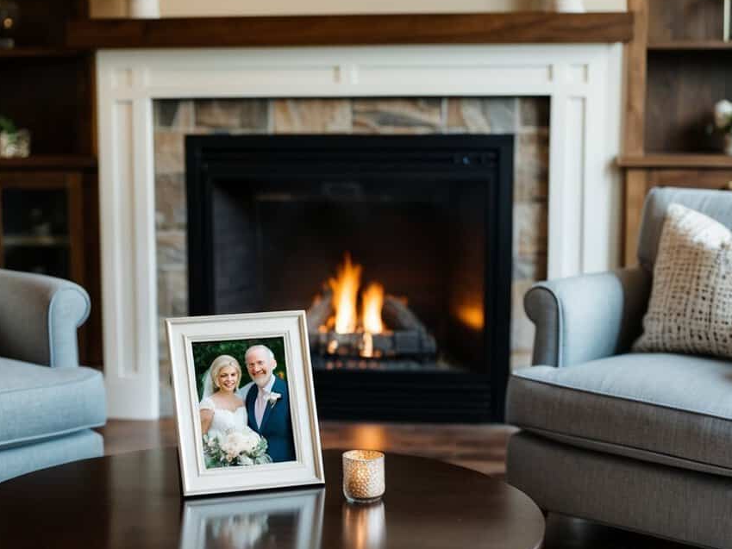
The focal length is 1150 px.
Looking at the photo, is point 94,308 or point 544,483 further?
point 94,308

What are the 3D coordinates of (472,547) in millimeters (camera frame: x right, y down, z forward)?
(170, 438, 1845)

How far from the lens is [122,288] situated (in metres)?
4.08

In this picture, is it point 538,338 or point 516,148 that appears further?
point 516,148

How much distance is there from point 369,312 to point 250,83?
0.97 metres

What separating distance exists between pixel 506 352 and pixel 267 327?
2.01 metres

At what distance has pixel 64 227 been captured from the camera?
4179 millimetres

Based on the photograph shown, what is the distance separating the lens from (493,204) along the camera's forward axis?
3997 mm

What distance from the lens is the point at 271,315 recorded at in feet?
7.02

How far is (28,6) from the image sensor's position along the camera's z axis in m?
4.48

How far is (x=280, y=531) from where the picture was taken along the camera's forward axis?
6.25 feet

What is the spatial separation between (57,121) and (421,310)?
1.62 m

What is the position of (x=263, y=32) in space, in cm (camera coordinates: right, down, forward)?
(-34, -81, 386)

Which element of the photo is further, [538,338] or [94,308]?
[94,308]

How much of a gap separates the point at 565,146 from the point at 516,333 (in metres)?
0.67

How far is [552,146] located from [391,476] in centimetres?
201

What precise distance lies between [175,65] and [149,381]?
1124 millimetres

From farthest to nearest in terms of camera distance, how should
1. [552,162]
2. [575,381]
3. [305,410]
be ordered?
[552,162], [575,381], [305,410]

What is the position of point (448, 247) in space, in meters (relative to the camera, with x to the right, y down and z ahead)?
(0.30, -0.10, 4.25)

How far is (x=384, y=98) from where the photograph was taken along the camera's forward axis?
3978 mm

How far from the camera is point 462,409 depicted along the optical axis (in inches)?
161

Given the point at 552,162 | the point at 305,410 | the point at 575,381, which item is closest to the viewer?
the point at 305,410

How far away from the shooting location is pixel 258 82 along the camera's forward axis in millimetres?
3968
